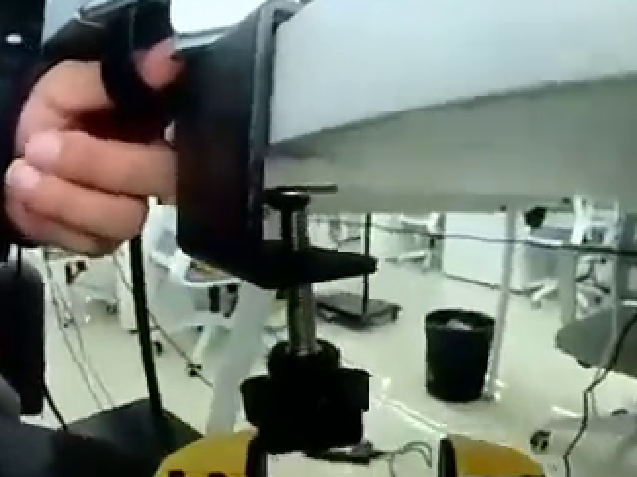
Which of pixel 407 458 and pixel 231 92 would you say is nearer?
pixel 231 92

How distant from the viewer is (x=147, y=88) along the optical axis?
11.0 cm

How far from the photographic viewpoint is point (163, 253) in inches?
56.54

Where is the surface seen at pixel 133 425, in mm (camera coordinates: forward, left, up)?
(948, 501, -492)

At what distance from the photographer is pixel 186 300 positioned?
1.69m

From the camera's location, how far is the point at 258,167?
0.07 meters

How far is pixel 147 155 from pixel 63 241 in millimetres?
51

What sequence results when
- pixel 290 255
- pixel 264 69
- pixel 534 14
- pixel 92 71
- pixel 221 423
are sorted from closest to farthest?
pixel 534 14, pixel 264 69, pixel 290 255, pixel 92 71, pixel 221 423

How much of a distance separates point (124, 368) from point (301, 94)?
1728mm

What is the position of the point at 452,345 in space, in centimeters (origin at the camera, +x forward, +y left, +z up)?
(130.9, -44.5, -36.0)

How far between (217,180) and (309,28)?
1.55 inches

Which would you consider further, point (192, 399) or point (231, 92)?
point (192, 399)

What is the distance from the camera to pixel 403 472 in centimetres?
94.2

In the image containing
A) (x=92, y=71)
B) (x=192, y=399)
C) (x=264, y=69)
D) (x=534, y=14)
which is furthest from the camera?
(x=192, y=399)

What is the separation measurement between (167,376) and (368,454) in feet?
2.77

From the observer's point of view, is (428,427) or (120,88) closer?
(120,88)

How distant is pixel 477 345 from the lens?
1.29 m

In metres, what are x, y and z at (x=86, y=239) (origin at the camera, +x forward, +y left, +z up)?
(0.142, 0.090, 0.000)

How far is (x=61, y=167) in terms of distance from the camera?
0.393ft

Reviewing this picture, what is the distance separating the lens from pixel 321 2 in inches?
2.28

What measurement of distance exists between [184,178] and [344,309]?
2155 mm

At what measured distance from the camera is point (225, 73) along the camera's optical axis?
83 millimetres

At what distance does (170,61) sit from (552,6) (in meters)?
0.11
